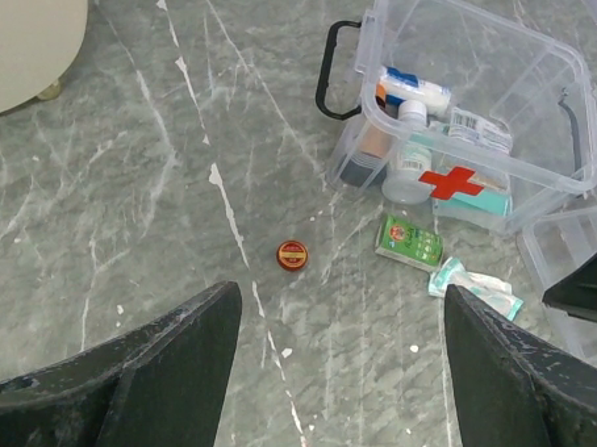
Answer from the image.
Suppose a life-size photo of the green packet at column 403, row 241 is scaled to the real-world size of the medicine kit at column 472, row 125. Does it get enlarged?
yes

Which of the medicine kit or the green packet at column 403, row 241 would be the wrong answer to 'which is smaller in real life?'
the medicine kit

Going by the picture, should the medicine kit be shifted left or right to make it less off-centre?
left

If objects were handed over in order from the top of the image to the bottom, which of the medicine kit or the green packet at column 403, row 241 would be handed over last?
the green packet

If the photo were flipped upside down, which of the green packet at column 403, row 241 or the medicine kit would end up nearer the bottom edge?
the medicine kit

